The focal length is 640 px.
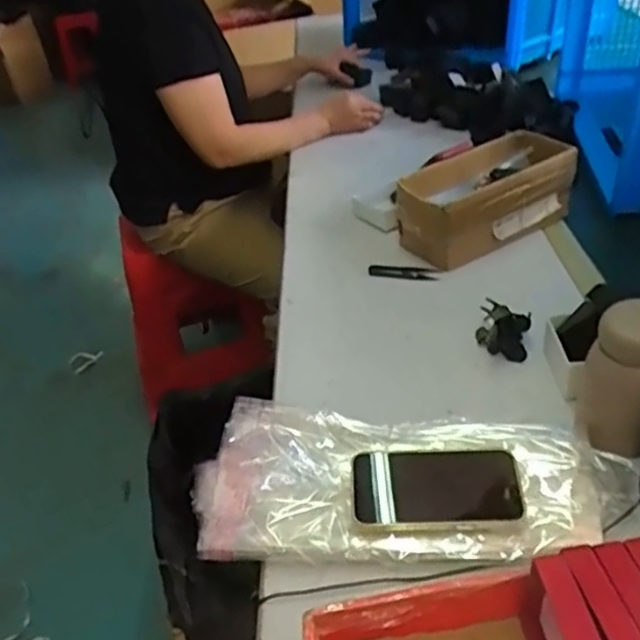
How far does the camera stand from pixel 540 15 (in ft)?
5.61

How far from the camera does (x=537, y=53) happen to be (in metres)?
1.77

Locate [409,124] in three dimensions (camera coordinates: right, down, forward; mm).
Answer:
(210, -460, 1507)

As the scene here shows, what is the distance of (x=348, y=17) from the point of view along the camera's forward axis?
2087 millimetres

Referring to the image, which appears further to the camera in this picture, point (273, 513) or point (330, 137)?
point (330, 137)

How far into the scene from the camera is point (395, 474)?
603mm

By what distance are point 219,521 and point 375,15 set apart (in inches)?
75.77

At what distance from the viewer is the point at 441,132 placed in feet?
4.81

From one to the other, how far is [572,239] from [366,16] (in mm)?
1398

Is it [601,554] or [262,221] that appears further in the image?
[262,221]

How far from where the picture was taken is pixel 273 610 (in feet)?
1.74

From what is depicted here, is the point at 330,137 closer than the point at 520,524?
No

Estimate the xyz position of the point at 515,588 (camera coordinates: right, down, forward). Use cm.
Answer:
(15.0, 20.7, 49.3)

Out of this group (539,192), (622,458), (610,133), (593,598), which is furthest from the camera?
(610,133)

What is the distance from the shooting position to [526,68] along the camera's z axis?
5.816ft

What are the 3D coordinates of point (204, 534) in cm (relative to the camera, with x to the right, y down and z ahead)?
(-10.3, 19.0, 57.1)

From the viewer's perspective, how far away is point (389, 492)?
1.929 feet

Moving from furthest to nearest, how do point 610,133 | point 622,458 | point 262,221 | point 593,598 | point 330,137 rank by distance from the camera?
point 262,221 → point 330,137 → point 610,133 → point 622,458 → point 593,598

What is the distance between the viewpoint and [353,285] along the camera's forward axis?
95.0 centimetres

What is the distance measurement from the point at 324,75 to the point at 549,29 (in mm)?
651

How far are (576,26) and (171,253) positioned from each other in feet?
3.39

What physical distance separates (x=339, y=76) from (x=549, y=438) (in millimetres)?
1583

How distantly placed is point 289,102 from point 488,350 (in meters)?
1.44
